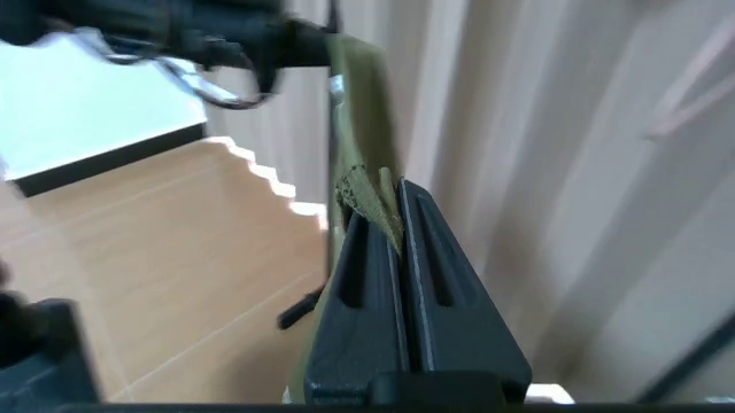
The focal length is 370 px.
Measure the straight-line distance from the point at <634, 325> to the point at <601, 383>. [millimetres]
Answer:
211 millimetres
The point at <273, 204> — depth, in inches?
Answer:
62.6 inches
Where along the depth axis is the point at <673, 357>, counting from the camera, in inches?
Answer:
26.4 inches
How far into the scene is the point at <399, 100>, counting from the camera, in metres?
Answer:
0.920 metres
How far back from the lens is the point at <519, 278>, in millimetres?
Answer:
851 millimetres
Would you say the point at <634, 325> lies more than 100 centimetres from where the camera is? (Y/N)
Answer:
N
